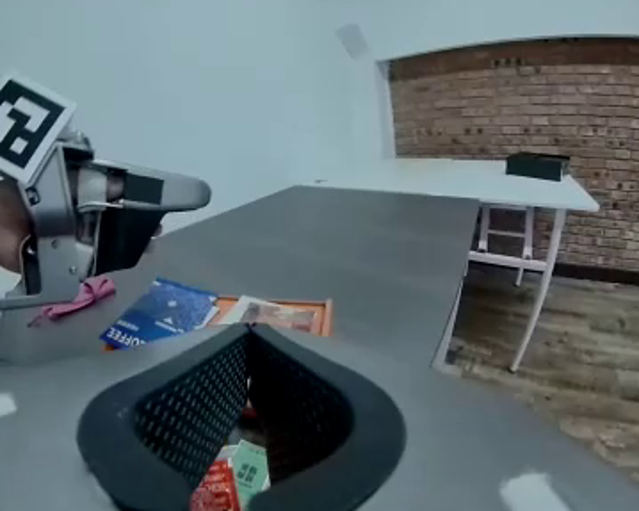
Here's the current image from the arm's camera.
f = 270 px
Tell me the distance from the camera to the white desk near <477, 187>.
Seen from the camera, the white desk near <477, 187> lies at a depth of 0.928 m.
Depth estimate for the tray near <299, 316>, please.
The distance between the lens and the tray near <299, 316> is 0.299 m.
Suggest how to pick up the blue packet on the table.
Pinch it gently by one edge.
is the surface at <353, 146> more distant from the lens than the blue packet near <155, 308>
yes
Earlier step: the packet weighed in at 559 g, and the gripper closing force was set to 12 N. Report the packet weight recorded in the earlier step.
559 g
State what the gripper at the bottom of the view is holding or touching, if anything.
It seems to have red and green packets between its jaws.
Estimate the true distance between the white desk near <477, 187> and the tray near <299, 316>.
The white desk near <477, 187> and the tray near <299, 316> sit about 0.919 m from each other.
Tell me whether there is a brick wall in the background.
Yes, there is a brick wall in the background.
